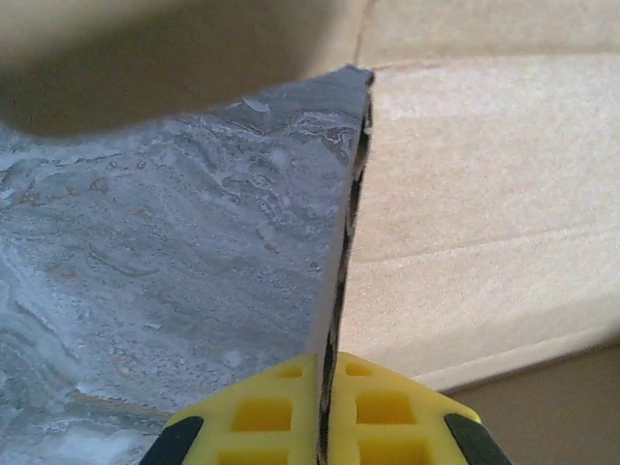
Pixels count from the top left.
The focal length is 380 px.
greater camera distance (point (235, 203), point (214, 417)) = Point (235, 203).
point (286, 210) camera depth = 299 millimetres.
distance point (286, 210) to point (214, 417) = 241 millimetres.
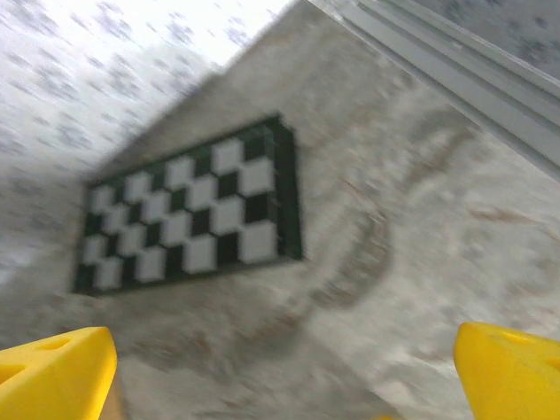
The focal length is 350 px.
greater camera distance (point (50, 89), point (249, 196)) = Point (50, 89).
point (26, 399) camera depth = 64 millimetres.
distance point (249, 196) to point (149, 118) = 275 millimetres.
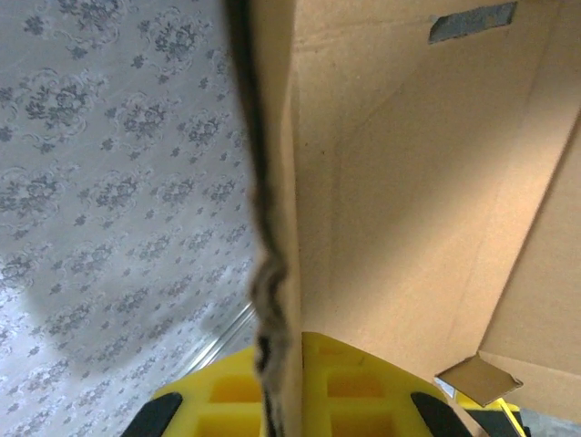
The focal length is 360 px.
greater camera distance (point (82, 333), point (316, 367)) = Point (82, 333).
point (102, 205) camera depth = 386 millimetres.
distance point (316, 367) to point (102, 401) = 641 millimetres.
